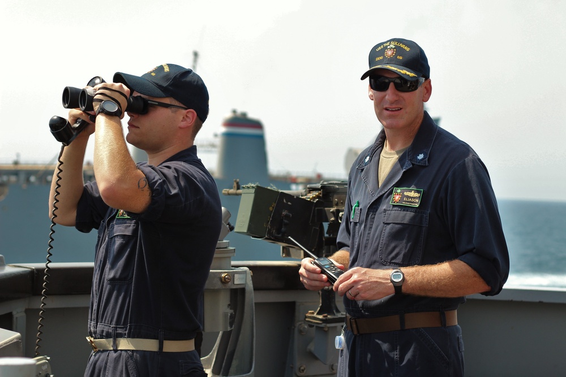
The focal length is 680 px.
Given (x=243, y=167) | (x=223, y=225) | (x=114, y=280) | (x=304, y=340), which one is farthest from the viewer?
(x=243, y=167)

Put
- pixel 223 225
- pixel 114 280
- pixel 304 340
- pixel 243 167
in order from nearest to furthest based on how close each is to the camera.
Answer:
pixel 114 280 → pixel 223 225 → pixel 304 340 → pixel 243 167

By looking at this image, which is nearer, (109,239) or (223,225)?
(109,239)

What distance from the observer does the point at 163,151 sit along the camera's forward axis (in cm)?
235

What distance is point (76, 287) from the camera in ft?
11.8

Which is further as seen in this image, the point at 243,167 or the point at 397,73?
the point at 243,167

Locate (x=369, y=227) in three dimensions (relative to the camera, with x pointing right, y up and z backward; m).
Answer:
(0.30, -0.14, -2.36)

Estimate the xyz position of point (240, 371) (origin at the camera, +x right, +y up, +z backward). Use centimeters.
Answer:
(-21, -88, -328)

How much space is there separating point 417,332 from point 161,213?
91 cm

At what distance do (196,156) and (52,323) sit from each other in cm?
178

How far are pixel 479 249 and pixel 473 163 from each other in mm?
289

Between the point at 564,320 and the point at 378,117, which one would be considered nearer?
the point at 378,117

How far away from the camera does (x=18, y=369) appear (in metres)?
1.50

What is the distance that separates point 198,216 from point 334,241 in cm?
175

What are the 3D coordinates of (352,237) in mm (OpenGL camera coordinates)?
(255, -179, -2490)

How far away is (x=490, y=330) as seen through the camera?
14.0 ft

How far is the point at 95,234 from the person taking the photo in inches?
963

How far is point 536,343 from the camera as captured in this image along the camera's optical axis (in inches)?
166

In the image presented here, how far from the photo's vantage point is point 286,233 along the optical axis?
369cm

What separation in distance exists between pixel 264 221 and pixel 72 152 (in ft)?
4.37

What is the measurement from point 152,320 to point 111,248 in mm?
278

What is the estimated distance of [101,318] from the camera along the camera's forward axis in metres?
2.16

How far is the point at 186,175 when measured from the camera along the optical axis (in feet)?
7.08
